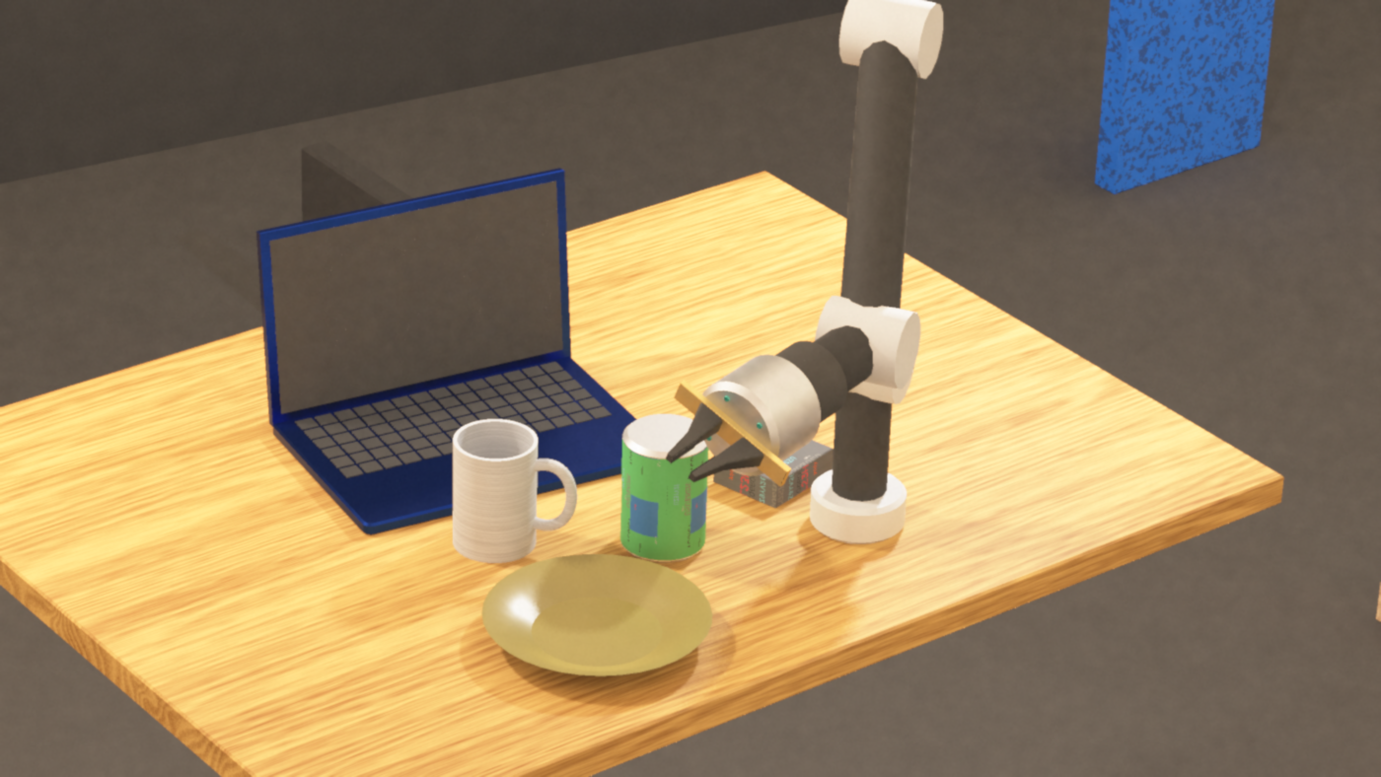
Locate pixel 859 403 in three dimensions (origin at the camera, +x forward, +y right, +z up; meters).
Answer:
(3.686, 0.145, -0.013)

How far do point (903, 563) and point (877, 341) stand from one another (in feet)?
1.163

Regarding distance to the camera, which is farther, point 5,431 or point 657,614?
point 5,431

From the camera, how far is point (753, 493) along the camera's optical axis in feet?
12.452

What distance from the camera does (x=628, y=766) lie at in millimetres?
4901

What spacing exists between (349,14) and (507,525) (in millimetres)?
2758

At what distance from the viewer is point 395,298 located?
388.3 cm

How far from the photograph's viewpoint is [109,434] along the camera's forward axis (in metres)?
3.865

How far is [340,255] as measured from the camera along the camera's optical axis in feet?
12.601

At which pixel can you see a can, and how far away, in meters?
[661,492], 3.660 meters

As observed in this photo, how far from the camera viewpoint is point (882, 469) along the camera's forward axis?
3726 millimetres

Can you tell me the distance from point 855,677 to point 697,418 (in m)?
1.807

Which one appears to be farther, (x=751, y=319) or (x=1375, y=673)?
(x=1375, y=673)

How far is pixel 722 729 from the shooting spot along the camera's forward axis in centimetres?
497.5

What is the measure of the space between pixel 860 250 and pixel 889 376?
0.361 feet

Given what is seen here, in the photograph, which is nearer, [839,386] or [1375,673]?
[839,386]

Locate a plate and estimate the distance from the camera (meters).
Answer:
(597,614), 3.614 meters

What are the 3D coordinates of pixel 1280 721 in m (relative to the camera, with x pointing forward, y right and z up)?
(5.027, 0.689, -0.389)

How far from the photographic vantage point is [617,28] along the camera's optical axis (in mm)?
6582
